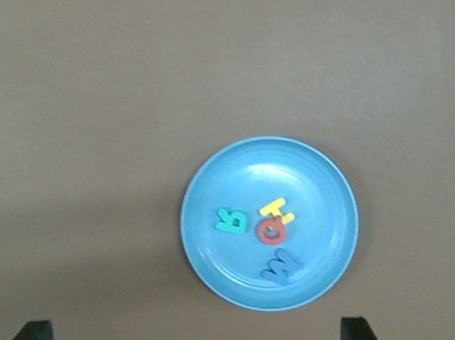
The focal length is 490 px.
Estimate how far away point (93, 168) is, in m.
0.577
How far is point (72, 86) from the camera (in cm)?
57.5
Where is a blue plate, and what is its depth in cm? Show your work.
Location: (269, 212)
Endpoints: (207, 161), (331, 285)
Span in the image = sqrt((331 - 207)^2 + (285 - 161)^2) = 175 px
Real span ≈ 19.7 cm
Distance from the camera = focal length * real span / span in the image = 490 * 19.7 / 175 = 55.2 cm
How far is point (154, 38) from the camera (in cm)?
56.9
